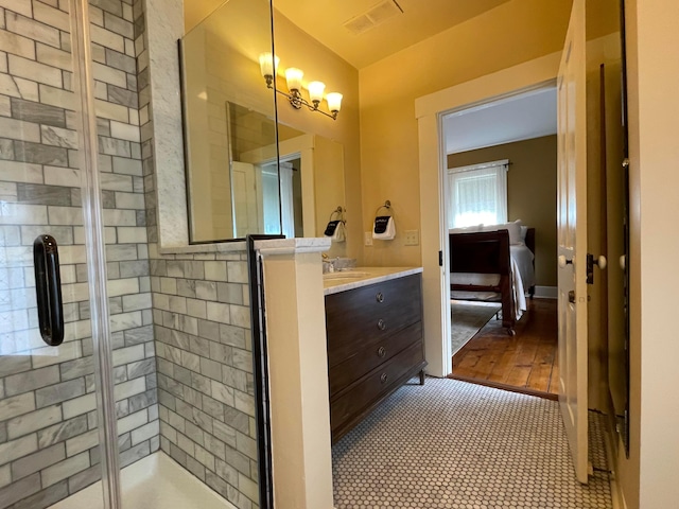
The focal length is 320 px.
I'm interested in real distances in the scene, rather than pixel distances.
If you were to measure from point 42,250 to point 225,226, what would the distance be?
0.65 meters

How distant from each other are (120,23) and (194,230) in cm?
98

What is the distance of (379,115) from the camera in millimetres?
2547

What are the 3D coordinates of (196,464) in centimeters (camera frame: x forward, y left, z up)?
(134, 60, -89)

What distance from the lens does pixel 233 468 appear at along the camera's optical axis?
1.18 meters

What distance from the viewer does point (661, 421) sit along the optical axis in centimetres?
83

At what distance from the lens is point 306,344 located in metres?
0.99

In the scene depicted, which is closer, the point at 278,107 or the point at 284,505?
the point at 284,505

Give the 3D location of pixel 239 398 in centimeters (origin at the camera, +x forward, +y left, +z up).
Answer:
(113, 36, -51)

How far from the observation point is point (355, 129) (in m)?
2.61

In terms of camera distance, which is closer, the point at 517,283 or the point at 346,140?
the point at 346,140

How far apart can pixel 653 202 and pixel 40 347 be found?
6.74 ft

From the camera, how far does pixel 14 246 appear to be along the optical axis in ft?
3.77

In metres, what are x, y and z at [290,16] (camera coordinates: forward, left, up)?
(2.02, 0.31, 1.52)

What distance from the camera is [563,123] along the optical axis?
1550 millimetres

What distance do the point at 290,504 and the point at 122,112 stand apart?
172 cm

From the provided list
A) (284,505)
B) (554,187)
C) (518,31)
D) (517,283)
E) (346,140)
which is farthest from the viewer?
(554,187)

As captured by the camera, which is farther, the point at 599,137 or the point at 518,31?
the point at 518,31

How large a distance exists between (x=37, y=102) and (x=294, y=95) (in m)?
1.31

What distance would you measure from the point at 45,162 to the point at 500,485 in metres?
2.23

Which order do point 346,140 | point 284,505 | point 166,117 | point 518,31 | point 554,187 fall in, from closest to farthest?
point 284,505
point 166,117
point 518,31
point 346,140
point 554,187

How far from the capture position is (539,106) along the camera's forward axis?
383 centimetres

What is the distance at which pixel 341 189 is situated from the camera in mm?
2455
